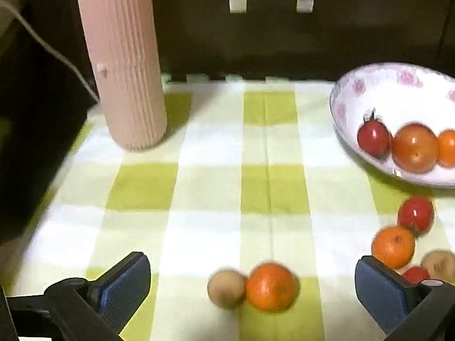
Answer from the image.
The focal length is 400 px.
Question: will need to grip the brown fruit seen at (225, 287), how wide is it
[metres] Tell me briefly.
Answer: Something like 0.024 meters.

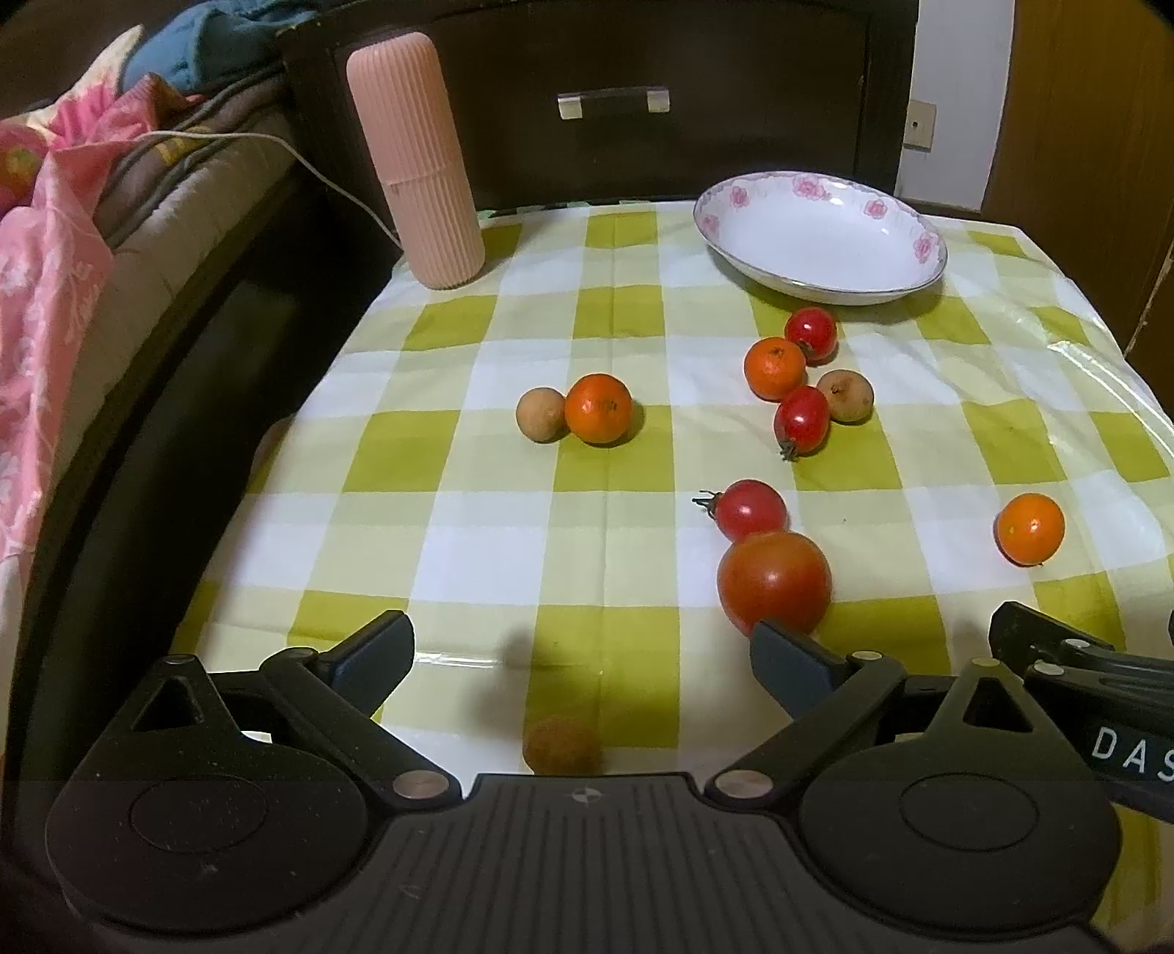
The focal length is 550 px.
Question: will need to grip the orange seen at (596, 402), how wide is it
[metres] Tell me briefly.
Answer: Something like 0.032 meters.

